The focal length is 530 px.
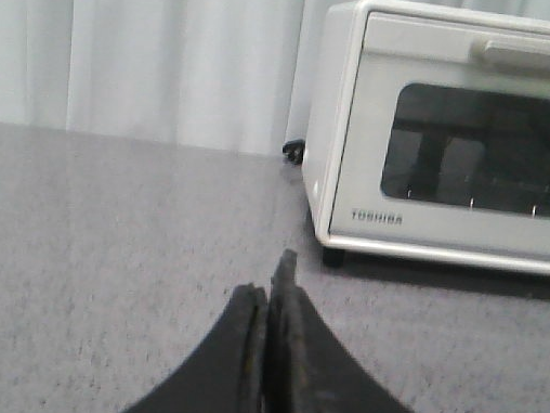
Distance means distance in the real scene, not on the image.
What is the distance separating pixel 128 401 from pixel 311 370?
0.212m

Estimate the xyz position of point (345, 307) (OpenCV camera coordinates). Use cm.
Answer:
(5.2, 7.3, 38.7)

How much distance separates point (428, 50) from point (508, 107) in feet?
0.246

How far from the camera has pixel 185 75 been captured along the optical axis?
751 mm

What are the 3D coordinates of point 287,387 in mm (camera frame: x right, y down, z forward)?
(2, 29, 87)

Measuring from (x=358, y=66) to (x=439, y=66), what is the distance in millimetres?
56

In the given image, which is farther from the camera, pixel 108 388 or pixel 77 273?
pixel 77 273

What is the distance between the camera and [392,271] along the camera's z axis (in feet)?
1.502

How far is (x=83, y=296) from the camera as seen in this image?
1.162ft

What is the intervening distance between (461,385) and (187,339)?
6.48 inches

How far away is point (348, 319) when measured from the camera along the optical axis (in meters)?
0.372

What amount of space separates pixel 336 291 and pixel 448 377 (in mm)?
112

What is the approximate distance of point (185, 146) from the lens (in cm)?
79.0

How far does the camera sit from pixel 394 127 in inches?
15.53

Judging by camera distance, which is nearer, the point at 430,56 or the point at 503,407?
the point at 503,407

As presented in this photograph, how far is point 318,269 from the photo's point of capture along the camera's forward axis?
17.44 inches

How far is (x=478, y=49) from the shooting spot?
0.370 m

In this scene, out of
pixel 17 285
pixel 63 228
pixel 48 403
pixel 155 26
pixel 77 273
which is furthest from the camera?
pixel 155 26

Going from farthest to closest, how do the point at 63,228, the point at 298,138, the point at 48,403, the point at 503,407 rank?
the point at 298,138 → the point at 63,228 → the point at 503,407 → the point at 48,403

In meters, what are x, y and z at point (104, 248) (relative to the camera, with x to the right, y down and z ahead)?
(-0.137, 0.034, 0.428)

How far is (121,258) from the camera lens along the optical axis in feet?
1.361

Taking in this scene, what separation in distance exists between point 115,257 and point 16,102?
1.485 feet

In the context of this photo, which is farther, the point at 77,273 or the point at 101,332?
the point at 77,273
